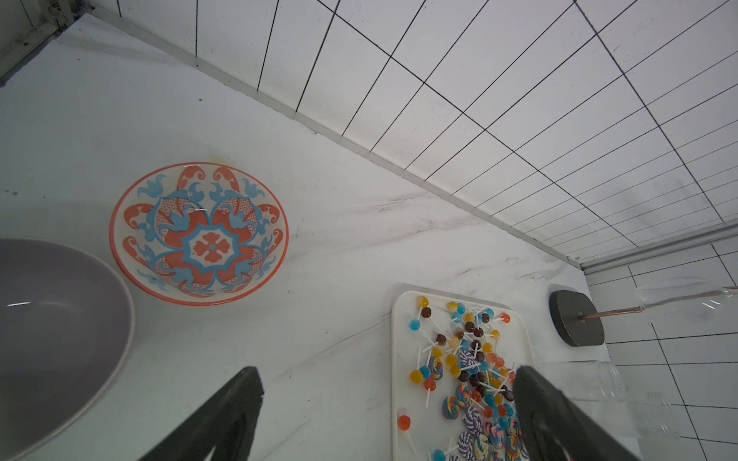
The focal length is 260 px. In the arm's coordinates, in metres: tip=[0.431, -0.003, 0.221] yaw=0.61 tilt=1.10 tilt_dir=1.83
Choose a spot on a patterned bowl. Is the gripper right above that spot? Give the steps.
Patterned bowl: at (198, 234)
Where the gripper would land: (259, 385)
Offset right in the picture ≈ -0.083 m
Offset up in the picture ≈ 0.114 m
Picture right, in the arm's axes = (cos(yaw), sin(yaw)) = (cos(0.61), sin(0.61)) = (0.820, 0.573)
Picture up, in the arm's axes = (-sin(yaw), cos(yaw)) = (-0.573, 0.820)
Move = offset right * picture right + offset up * picture up = -0.083 * (0.820, 0.573) + 0.114 * (-0.573, 0.820) = (-0.133, 0.046) m
New position = tip + move = (0.431, -0.003) + (-0.133, 0.046) = (0.298, 0.043) m
Length of the move = sqrt((-0.133)^2 + 0.046^2) = 0.141 m
Lined up (within 0.02 m)? 0.141 >= 0.02, so no
